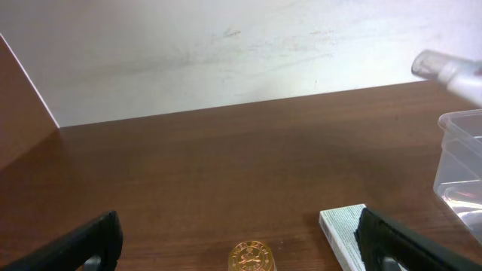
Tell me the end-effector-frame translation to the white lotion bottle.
right 20.6 cm; up 2.5 cm; forward 16.6 cm
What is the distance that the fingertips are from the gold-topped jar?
13.1 cm
